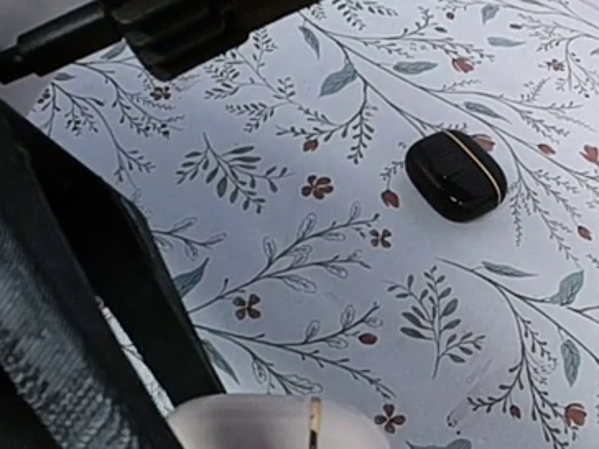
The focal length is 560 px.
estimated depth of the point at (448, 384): 236 mm
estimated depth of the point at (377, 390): 235 mm
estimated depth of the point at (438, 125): 330 mm
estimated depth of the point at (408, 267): 272 mm
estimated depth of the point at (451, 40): 384 mm
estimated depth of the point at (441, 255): 275 mm
